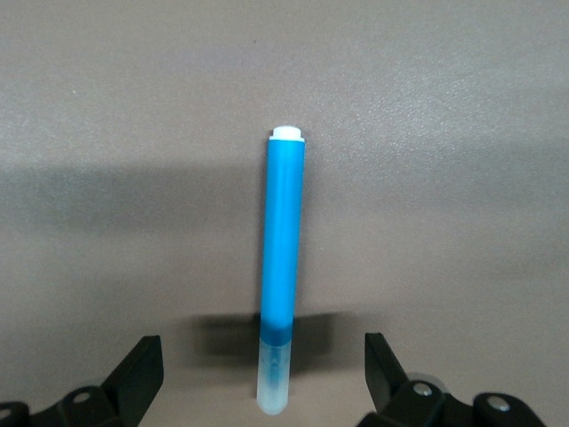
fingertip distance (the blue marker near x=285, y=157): 8.7 centimeters.
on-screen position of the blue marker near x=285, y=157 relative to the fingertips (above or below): Above.
